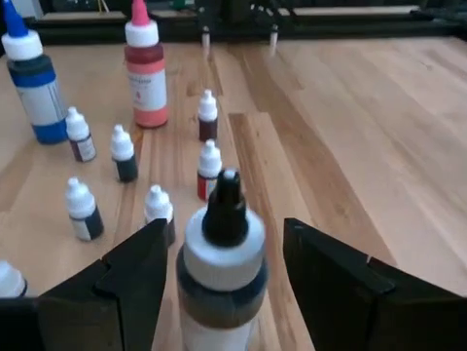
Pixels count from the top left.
Would a move to the left bring the gripper in line with the tiny white-capped food-coloring bottle located at (84, 214)? Write 1 for yes and 0 for no. -> 1
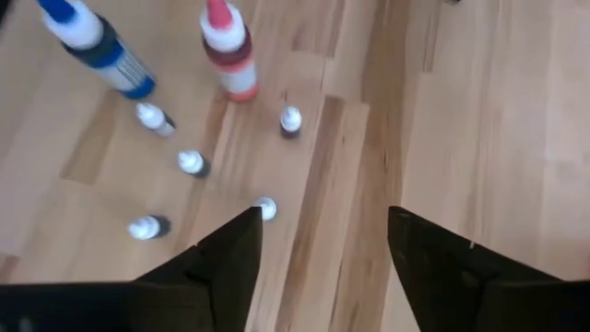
Would a move to the left bring the gripper in line with the red-bodied bottle located at (226, 33)? Write 1 for yes and 0 for no. -> 1
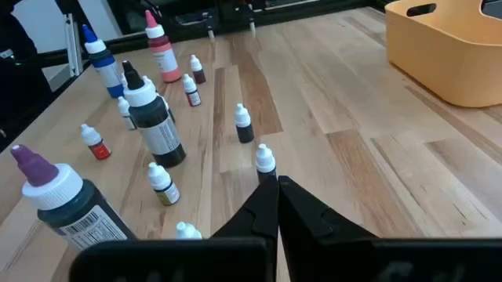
Would a move to the left bring the gripper in line with the yellow bin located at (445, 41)? Write 1 for yes and 0 for no. -> 0
